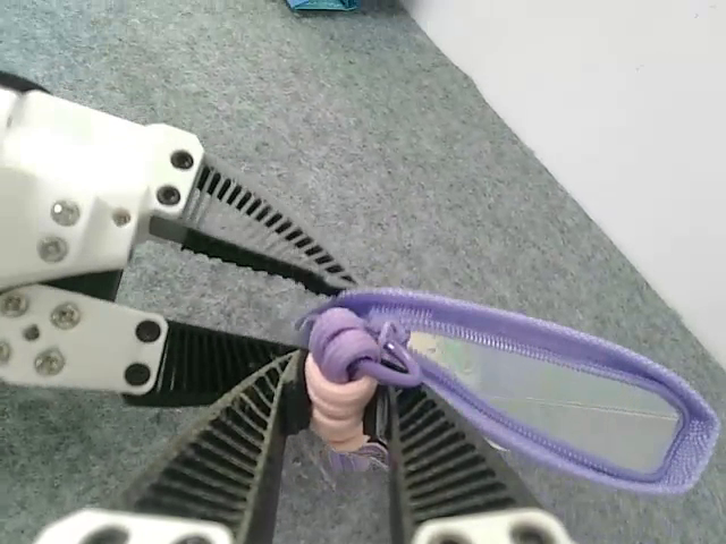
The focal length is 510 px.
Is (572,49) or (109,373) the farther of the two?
(572,49)

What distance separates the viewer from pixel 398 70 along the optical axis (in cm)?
53.0

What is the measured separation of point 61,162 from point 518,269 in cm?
38.6

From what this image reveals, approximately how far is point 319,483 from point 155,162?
0.23 m

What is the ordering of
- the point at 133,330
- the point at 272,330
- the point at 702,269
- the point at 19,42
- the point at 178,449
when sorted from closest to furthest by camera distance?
the point at 178,449 < the point at 133,330 < the point at 272,330 < the point at 19,42 < the point at 702,269

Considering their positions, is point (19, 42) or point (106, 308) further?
point (19, 42)

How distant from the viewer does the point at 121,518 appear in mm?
68

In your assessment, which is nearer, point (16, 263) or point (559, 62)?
point (16, 263)

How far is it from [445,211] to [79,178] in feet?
1.19

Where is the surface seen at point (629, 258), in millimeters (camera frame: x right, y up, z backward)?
(251, 14, -506)

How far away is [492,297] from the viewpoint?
1.383 ft

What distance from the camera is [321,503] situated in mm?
298

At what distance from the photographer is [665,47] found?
419 millimetres

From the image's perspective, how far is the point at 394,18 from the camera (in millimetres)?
575

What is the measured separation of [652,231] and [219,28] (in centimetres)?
44.2

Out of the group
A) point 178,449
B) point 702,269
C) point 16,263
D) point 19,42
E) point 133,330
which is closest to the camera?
point 178,449

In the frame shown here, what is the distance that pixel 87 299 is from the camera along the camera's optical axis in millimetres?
126

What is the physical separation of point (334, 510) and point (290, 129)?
0.30m

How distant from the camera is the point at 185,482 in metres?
0.08

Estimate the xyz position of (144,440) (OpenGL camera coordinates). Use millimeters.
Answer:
(-126, -92, -282)

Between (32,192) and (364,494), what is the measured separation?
258 mm

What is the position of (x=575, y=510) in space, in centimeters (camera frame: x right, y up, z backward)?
(13.8, -16.2, -35.0)

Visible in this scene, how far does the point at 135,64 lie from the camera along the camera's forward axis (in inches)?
16.30
